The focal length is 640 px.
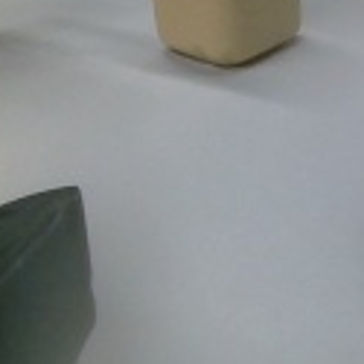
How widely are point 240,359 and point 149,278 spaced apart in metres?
0.06

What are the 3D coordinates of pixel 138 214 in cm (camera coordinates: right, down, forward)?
(-1.8, 1.4, 29.7)

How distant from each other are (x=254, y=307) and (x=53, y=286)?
0.16 m

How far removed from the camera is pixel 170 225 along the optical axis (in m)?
0.29

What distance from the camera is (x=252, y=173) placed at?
0.31 m

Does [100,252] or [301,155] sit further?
[301,155]

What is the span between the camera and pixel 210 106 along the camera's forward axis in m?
0.38

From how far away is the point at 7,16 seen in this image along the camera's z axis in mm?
569

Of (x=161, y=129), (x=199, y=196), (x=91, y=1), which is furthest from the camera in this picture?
(x=91, y=1)

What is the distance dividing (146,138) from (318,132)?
0.09m

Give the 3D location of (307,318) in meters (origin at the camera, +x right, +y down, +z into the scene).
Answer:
(0.045, 0.049, 0.225)

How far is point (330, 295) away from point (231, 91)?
186 mm

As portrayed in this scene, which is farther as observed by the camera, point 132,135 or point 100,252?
point 132,135

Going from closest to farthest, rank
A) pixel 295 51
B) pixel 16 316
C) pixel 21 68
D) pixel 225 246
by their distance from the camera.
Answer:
1. pixel 16 316
2. pixel 225 246
3. pixel 295 51
4. pixel 21 68

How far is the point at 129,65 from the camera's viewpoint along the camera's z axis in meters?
0.44

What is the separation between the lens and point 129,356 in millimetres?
227

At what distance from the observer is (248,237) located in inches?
10.61

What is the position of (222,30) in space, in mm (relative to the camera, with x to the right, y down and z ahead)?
(26, -94, 398)

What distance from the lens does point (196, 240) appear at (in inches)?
10.76

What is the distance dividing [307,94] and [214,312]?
0.587 feet

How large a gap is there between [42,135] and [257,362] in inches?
8.25

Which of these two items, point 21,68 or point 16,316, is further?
point 21,68

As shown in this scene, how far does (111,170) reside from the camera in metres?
0.33
